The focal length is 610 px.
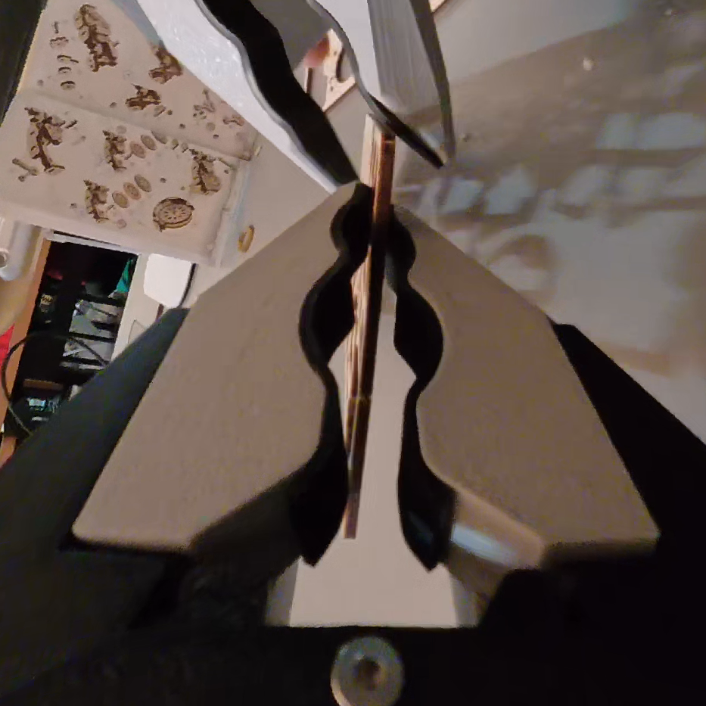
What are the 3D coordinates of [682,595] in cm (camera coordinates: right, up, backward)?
(3.3, -2.3, -6.3)

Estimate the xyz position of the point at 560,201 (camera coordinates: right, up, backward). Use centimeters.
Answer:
(6.8, 5.1, -18.9)

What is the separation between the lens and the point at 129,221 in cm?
42.9

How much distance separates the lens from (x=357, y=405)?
135 mm

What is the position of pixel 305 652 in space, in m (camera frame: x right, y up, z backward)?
(-0.004, -0.025, -0.057)

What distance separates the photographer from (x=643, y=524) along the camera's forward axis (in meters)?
0.068

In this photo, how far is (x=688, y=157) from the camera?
153 mm

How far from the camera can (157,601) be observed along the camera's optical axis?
0.065 m

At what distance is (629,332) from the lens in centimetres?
16.4

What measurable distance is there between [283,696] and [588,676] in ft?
0.082

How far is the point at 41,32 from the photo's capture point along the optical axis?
41.3cm

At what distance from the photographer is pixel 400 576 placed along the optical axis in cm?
23.4

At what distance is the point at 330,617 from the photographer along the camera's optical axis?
271 mm
